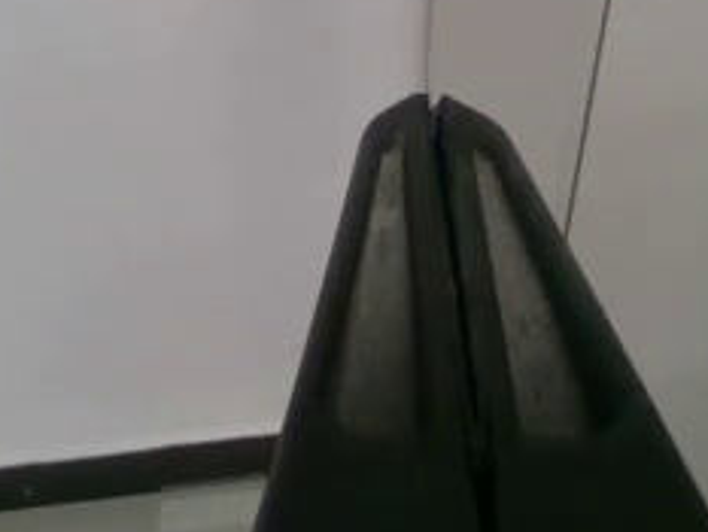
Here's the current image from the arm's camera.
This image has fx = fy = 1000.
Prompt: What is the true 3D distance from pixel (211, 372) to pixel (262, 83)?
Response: ~342 mm

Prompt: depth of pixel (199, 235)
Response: ~878 mm

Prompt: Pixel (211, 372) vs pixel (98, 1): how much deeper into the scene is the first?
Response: ~292 mm

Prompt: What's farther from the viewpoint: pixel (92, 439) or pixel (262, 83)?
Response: pixel (92, 439)

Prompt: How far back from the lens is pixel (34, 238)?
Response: ~848 mm

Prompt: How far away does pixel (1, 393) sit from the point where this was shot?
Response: ~969 mm

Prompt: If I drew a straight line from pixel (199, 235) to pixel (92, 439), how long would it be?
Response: ~292 mm

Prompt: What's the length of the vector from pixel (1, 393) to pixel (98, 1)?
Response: ~437 mm

